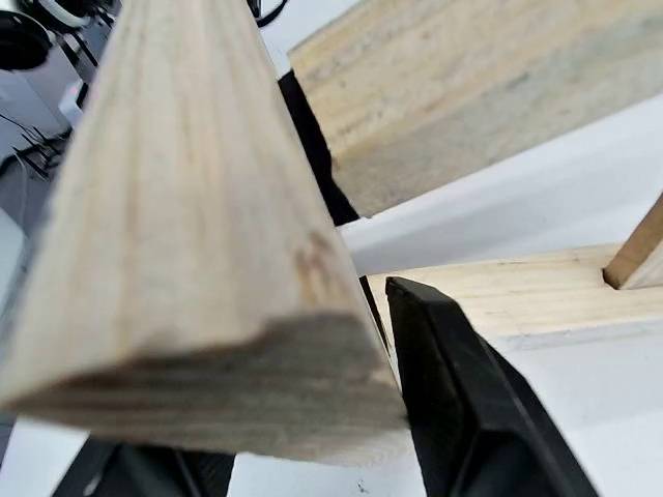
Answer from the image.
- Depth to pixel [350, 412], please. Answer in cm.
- roughly 6.6 cm
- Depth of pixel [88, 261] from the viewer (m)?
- roughly 0.048 m
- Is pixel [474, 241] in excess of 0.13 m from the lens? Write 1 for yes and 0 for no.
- 1
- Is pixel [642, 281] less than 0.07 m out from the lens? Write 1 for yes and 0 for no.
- 0
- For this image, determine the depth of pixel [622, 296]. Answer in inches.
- roughly 5.5 in
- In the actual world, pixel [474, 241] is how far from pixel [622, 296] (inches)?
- roughly 2.8 in
